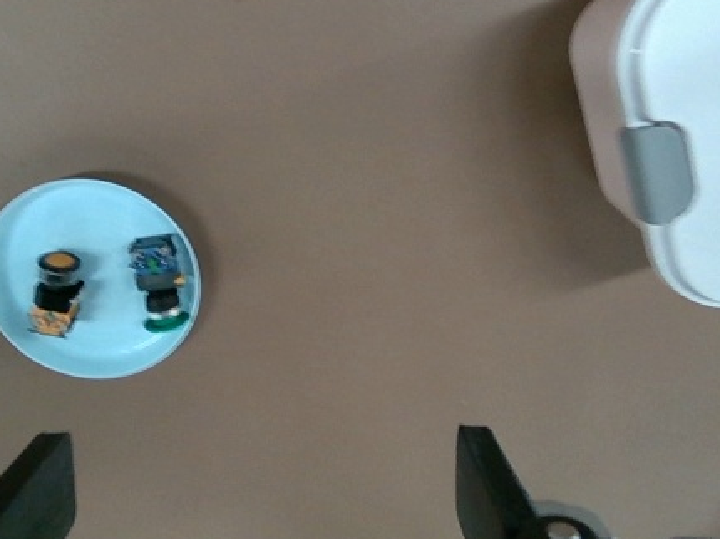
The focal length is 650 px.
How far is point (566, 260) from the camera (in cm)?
57.9
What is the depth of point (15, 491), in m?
0.123
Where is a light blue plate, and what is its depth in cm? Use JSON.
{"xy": [91, 218], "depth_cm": 54.9}
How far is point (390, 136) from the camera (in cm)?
54.1
